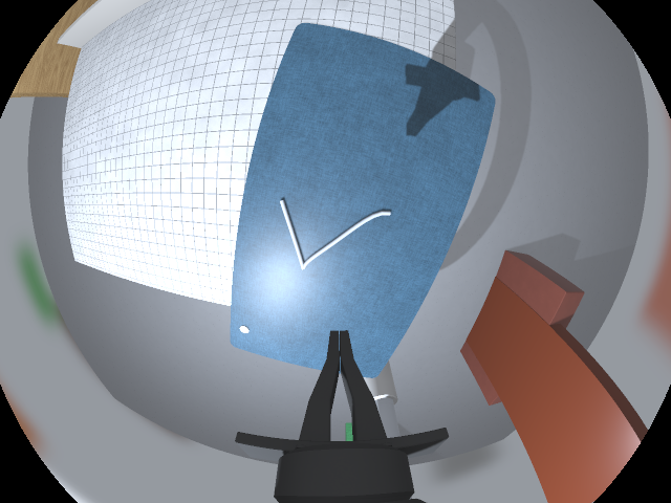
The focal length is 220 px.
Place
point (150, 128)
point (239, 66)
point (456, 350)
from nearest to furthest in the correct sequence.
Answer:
point (239, 66) < point (150, 128) < point (456, 350)

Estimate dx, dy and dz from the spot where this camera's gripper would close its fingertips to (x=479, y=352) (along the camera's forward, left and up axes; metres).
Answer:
(1.035, -0.967, -0.619)

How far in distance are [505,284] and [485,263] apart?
0.619ft

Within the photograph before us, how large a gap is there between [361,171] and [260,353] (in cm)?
44.4

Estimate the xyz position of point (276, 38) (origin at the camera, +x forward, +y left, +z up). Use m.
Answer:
(0.241, 0.097, 0.351)

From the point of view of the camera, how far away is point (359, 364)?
476 millimetres

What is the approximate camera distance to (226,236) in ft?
1.205

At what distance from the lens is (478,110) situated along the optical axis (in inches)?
10.93

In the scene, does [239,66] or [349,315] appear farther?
[349,315]

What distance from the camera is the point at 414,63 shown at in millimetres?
255

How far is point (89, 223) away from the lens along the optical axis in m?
0.350

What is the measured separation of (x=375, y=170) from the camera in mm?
325

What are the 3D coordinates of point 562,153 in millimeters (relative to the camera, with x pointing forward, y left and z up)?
(863, -1565, 676)

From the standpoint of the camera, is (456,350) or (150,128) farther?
(456,350)

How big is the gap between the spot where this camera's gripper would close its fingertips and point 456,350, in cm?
171.7

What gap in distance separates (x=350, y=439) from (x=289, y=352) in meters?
1.976

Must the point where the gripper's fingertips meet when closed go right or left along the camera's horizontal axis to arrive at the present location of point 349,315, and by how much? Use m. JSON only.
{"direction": "right", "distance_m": 0.025}

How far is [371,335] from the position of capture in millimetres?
442

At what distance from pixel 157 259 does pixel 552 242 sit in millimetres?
2108

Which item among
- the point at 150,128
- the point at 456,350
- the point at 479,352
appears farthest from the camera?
the point at 456,350

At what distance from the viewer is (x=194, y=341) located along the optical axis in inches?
55.64

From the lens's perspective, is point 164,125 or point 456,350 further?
point 456,350

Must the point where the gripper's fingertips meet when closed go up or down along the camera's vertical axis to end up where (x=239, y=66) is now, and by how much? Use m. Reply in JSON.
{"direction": "up", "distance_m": 0.368}

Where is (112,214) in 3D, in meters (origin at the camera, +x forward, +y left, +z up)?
(0.345, 0.537, 0.090)

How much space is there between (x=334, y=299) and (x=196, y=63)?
521mm

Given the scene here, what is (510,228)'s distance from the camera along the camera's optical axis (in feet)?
3.529

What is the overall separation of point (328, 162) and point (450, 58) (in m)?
0.296
